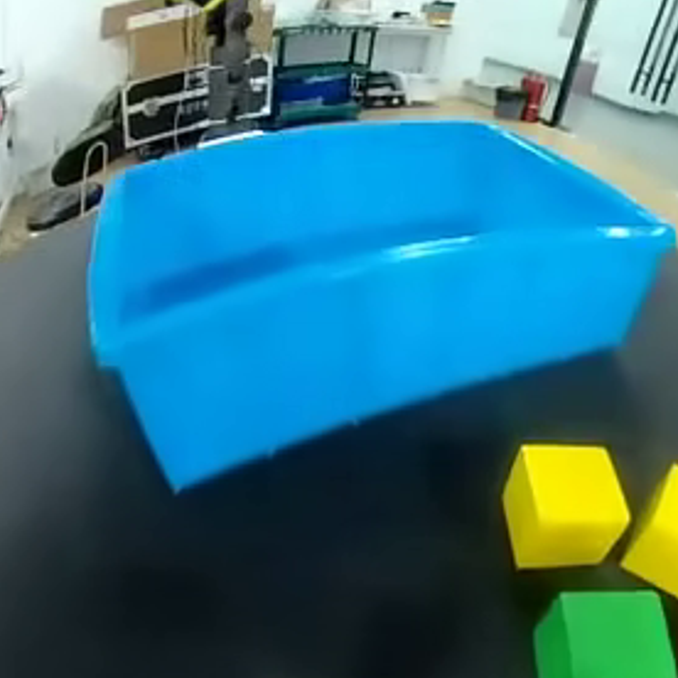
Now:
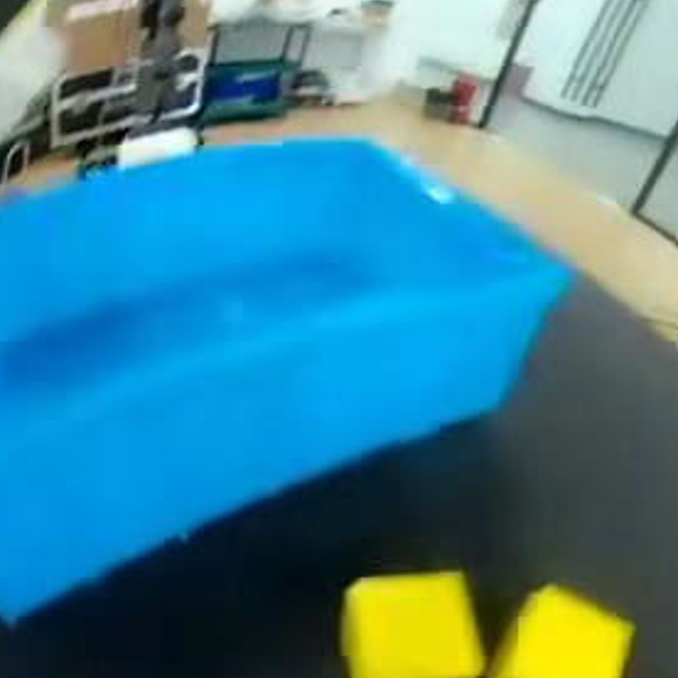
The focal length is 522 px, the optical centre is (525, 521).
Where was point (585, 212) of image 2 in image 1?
[666, 205]
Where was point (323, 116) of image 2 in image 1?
[395, 116]
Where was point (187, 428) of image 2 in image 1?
[379, 313]
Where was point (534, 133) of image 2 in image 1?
[606, 130]
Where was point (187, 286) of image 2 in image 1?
[326, 239]
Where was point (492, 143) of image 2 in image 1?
[566, 140]
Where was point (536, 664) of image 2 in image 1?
[677, 521]
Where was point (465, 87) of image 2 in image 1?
[534, 85]
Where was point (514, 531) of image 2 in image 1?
[641, 440]
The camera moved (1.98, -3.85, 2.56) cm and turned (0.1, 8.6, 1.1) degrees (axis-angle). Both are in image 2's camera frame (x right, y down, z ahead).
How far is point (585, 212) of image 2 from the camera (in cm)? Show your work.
In image 1: (666, 205)
Lens distortion: too large to triangulate
Depth by eye: about 252.4 cm
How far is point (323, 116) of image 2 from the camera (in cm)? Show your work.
In image 1: (395, 116)
Lens distortion: too large to triangulate
Depth by eye: about 259.8 cm
